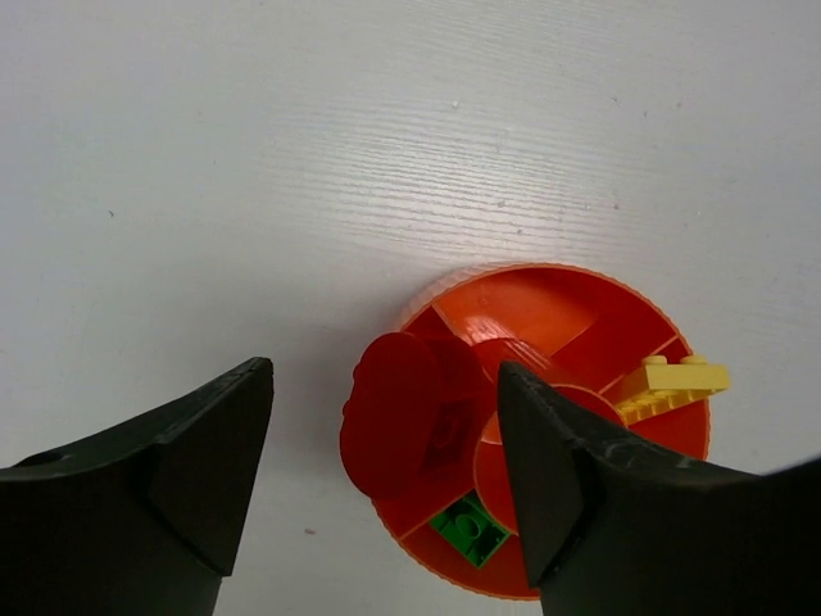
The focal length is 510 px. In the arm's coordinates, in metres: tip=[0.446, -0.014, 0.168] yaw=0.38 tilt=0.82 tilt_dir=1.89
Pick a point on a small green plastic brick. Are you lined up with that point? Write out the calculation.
Small green plastic brick: pixel (466, 525)
Spot straight below the gripper: (381, 350)
Error right in the image ≈ 0.039 m
Error up in the image ≈ -0.087 m
Image right, in the arm's axes = (cos(yaw), sin(yaw)) = (cos(0.38), sin(0.38)) = (0.929, 0.371)
Image up, in the arm's axes = (-sin(yaw), cos(yaw)) = (-0.371, 0.929)
Move = error right × image right + error up × image up = 0.039 × (0.929, 0.371) + (-0.087) × (-0.371, 0.929) = (0.069, -0.066) m
Target = tip + move = (0.446, -0.014) + (0.069, -0.066) = (0.515, -0.080) m
Length of the move = √(0.069² + (-0.066)²) = 0.095 m
Lined up (within 0.02 m)? 0.095 ≥ 0.02, so no
